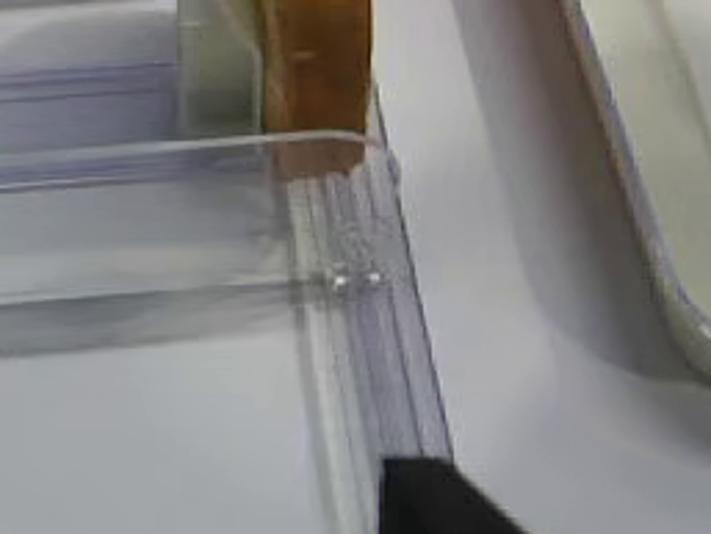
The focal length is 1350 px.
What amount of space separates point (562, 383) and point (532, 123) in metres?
0.083

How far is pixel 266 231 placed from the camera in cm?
36.6

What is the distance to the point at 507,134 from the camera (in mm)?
393

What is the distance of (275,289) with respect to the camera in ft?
1.166

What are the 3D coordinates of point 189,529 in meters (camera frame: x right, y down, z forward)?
(-0.039, 0.062, 0.317)

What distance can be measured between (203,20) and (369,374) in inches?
3.91

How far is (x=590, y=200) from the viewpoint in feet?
1.252

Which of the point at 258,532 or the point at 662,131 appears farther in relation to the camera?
the point at 662,131

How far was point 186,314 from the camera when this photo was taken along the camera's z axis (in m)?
0.349

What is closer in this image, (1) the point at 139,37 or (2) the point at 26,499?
(2) the point at 26,499

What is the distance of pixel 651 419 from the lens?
346 millimetres

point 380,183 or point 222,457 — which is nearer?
point 222,457

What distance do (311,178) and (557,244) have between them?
0.068 meters

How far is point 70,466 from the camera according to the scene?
32.3 cm

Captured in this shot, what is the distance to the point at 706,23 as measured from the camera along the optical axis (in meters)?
0.411

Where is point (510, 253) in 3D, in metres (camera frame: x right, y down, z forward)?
(0.040, -0.004, 0.370)

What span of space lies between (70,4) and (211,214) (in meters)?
0.091

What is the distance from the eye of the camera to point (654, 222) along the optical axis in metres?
0.354

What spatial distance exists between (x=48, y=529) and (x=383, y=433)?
84 millimetres

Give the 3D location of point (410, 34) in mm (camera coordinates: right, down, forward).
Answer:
(16, -69, 409)

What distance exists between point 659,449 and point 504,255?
6.3 cm
